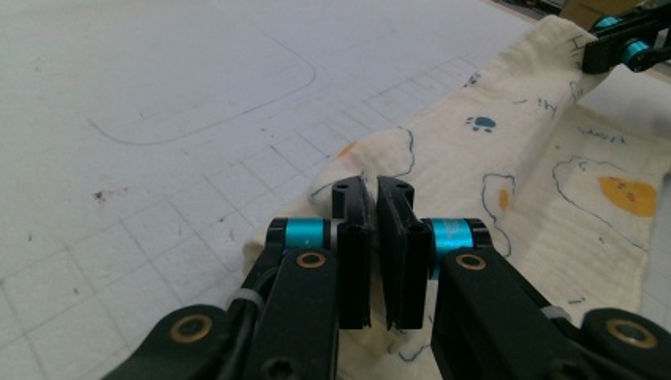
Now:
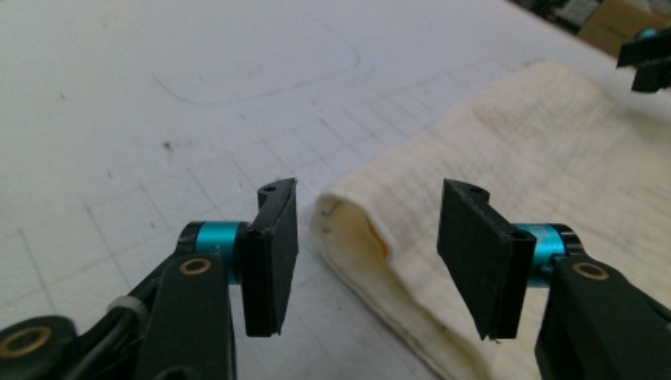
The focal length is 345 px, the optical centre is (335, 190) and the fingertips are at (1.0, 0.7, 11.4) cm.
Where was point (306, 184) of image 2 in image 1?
[252, 222]
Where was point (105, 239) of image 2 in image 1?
[18, 317]
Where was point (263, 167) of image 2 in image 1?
[205, 207]
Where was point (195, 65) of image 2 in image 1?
[136, 102]
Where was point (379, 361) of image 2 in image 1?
out of view
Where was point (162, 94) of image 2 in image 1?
[97, 138]
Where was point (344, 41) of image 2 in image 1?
[299, 57]
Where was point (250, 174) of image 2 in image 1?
[191, 218]
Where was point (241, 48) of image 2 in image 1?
[187, 77]
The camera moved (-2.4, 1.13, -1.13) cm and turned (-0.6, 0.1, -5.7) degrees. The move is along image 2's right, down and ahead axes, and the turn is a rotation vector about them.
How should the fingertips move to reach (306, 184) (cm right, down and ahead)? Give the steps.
Same point in image 1: (252, 222)
Lens distortion: small
Without the rotation = (252, 222) rotated by (0.6, -0.1, 5.7) degrees = (249, 210)
Disparity in x = 249 - 306 = -57 px
Pixels from centre = 249 - 335 = -86 px
Depth = (focal length * move right - pixels from centre * move ahead) / disparity = (345 * (-2.4) - (-86) * (-1.13)) / (-57) = (-828 - 97.18) / (-57) = -925.18 / (-57) = 16.2 cm
Right of the camera = (x - centre x) * depth / focal length = (306 - 335) * 16.2 / 345 = -1.4 cm
Down from the camera = (y - centre y) * depth / focal length = (184 - 190) * 16.2 / 345 = -0.3 cm
Offset = (right, down, depth) - fingertips = (-1.4, -0.3, 16.2) - (1.0, 0.7, 11.4) = (-2.4, -1.0, 4.8) cm
Between the fingers? no
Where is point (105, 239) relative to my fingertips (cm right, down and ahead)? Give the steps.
Same point in image 1: (18, 317)
Lens distortion: small
Without the rotation = (18, 317) rotated by (0.6, -0.1, 5.7) degrees = (7, 281)
Disparity in x = 7 - 105 = -98 px
Pixels from centre = 7 - 335 = -328 px
Depth = (focal length * move right - pixels from centre * move ahead) / disparity = (345 * (-2.4) - (-328) * (-1.13)) / (-98) = (-828 - 370.64) / (-98) = -1198.64 / (-98) = 12.2 cm
Right of the camera = (x - centre x) * depth / focal length = (105 - 335) * 12.2 / 345 = -8.1 cm
Down from the camera = (y - centre y) * depth / focal length = (239 - 190) * 12.2 / 345 = 1.7 cm
Offset = (right, down, depth) - fingertips = (-8.1, 1.7, 12.2) - (1.0, 0.7, 11.4) = (-9.1, 1.0, 0.8) cm
Between the fingers? no
